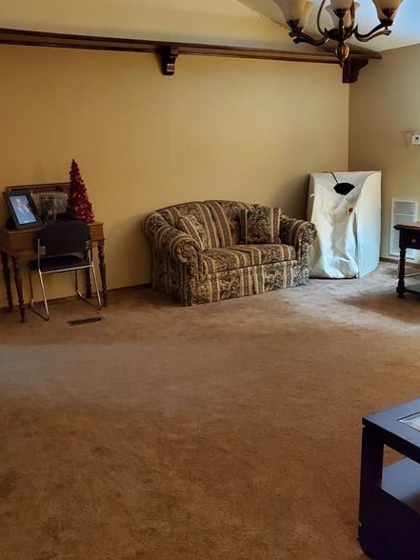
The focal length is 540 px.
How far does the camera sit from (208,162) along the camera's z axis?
5597 mm

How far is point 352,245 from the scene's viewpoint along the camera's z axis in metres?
5.50

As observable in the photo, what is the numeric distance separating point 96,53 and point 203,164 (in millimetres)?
1440

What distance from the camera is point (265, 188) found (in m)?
6.02

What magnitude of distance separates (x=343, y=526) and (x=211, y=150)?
169 inches

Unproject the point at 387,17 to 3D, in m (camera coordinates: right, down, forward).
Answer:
(0.95, -1.40, 2.88)

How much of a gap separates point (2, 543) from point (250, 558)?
89cm

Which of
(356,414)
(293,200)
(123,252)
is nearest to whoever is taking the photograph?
(356,414)

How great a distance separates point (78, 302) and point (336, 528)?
11.7ft

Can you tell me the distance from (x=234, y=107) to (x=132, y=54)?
1188mm

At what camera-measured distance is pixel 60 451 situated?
8.32ft

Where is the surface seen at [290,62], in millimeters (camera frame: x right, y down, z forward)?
(886, -2378, 5908)

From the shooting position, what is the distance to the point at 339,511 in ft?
6.69

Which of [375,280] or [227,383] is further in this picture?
[375,280]

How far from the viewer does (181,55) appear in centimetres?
527

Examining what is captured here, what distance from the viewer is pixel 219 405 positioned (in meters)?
2.93

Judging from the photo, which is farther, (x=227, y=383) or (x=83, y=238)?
(x=83, y=238)

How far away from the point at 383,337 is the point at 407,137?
288 cm

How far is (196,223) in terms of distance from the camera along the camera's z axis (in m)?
5.20

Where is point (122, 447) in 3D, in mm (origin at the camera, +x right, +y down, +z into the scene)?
(-413, 789, 2556)

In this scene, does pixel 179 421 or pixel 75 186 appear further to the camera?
pixel 75 186

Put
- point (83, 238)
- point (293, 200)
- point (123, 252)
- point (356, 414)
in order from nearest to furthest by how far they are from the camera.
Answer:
1. point (356, 414)
2. point (83, 238)
3. point (123, 252)
4. point (293, 200)

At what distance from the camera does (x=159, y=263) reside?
17.1 feet
